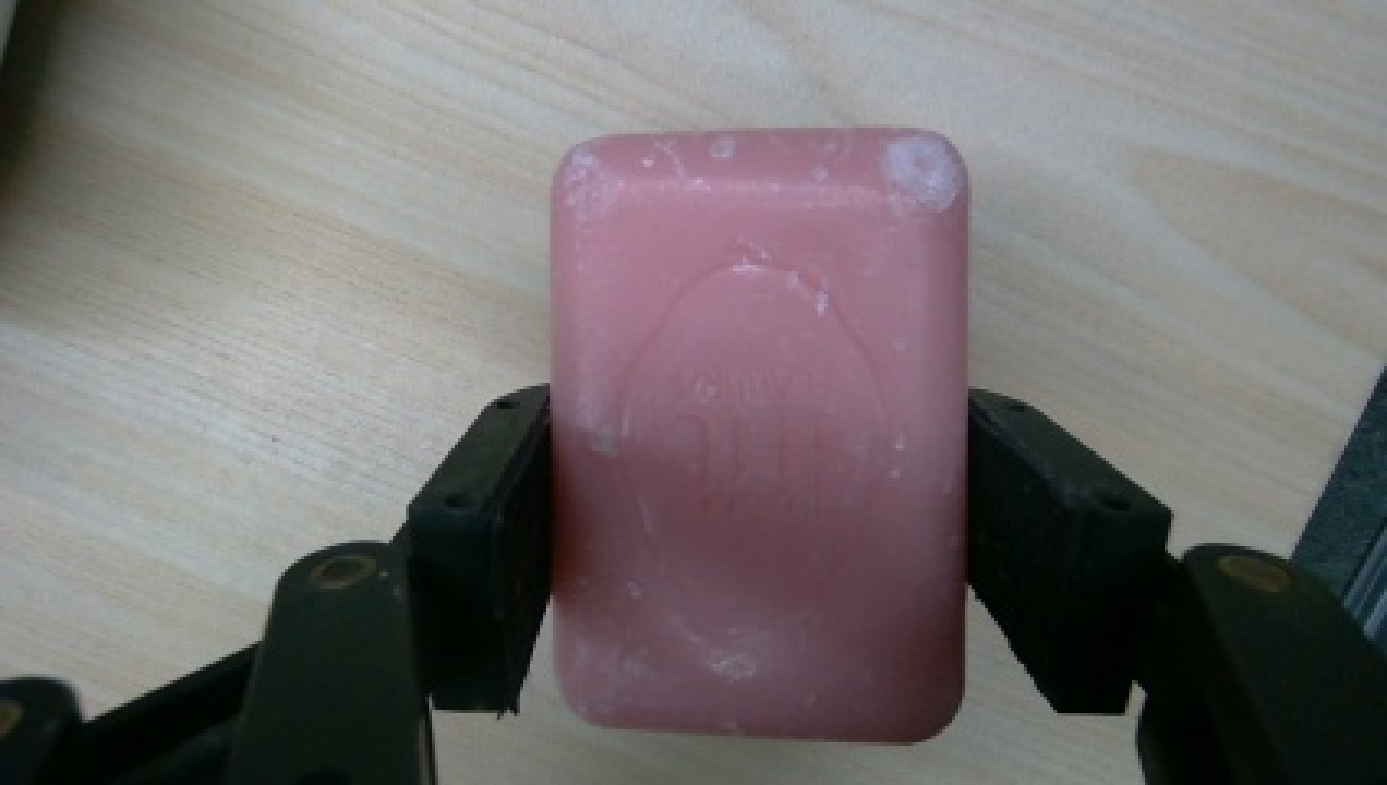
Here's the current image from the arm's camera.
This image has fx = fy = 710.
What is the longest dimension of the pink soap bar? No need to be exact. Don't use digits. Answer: three inches
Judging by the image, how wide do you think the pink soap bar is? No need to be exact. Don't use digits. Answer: two inches
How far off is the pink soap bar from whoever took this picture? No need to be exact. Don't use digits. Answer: three inches
